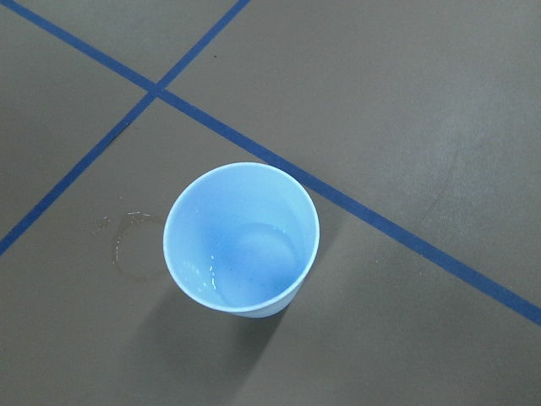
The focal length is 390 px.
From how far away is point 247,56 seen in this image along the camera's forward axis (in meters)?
0.345

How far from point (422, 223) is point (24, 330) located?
0.927ft

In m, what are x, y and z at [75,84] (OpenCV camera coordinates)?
(-0.176, -0.106, 0.351)

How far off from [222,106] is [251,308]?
0.196 m

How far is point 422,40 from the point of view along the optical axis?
1.092 feet

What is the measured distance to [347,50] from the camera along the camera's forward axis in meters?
0.337

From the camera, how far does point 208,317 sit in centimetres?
25.8

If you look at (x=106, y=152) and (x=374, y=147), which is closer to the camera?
(x=374, y=147)

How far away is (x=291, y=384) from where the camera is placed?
0.238 metres

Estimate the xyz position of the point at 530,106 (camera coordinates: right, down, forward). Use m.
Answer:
(0.199, -0.072, 0.298)

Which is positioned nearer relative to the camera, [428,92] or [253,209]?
[253,209]

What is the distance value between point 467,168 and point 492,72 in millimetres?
93

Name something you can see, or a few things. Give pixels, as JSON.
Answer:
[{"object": "little water", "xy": [269, 248]}]

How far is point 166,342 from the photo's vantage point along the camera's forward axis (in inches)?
10.00

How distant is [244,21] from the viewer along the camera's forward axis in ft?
1.186

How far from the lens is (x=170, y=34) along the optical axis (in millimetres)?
364

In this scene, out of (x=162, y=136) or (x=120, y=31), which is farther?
(x=120, y=31)

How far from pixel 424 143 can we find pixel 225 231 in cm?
16.3
